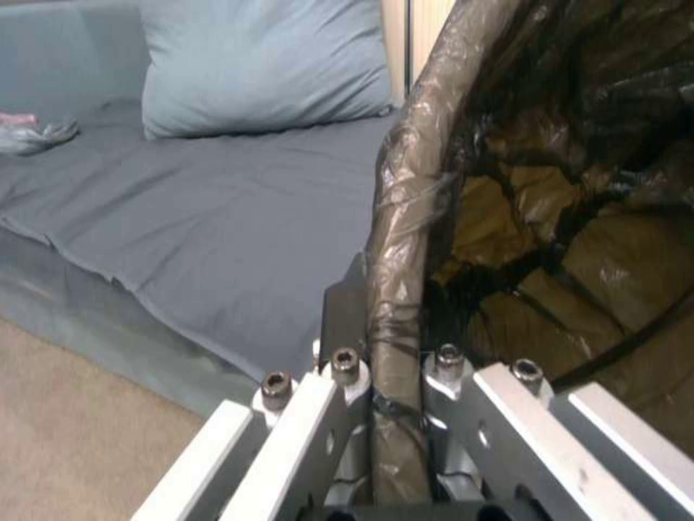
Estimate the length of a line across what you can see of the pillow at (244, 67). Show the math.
Actual size ≈ 60.3 cm
Edges: (148, 69), (386, 65)
Size in pixels = √((386 − 148)² + (69 − 65)²) = 238 px
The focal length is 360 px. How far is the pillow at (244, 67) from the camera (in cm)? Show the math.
Depth = focal length × actual size ÷ size in pixels = 360 × 60.3 ÷ 238 = 91.2 cm
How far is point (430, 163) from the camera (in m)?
0.113
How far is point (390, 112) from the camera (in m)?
0.907
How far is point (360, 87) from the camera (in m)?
0.866
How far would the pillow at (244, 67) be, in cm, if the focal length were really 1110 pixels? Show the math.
Depth = focal length × actual size ÷ size in pixels = 1110 × 60.3 ÷ 238 = 281.2 cm
